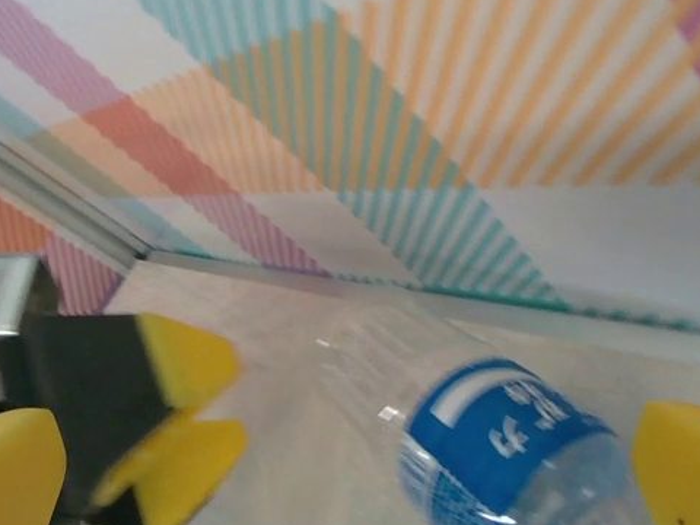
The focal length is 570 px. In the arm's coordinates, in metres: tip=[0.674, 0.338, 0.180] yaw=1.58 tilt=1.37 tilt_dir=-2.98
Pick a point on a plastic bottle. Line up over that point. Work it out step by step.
Plastic bottle: at (519, 479)
Where the gripper would land: below the image
Offset right in the image ≈ -0.004 m
Offset up in the image ≈ 0.028 m
Image right, in the arm's axes = (cos(yaw), sin(yaw)) = (cos(1.58), sin(1.58)) = (-0.009, 1.000)
Image up, in the arm's axes = (-sin(yaw), cos(yaw)) = (-1.000, -0.009)
Move = offset right * image right + offset up * image up = -0.004 * (-0.009, 1.000) + 0.028 * (-1.000, -0.009) = (-0.028, -0.004) m
New position = tip + move = (0.674, 0.338) + (-0.028, -0.004) = (0.646, 0.334) m
Length of the move = sqrt((-0.028)^2 + (-0.004)^2) = 0.028 m
Lined up to begin with (within 0.02 m)? 0.028 >= 0.02, so no
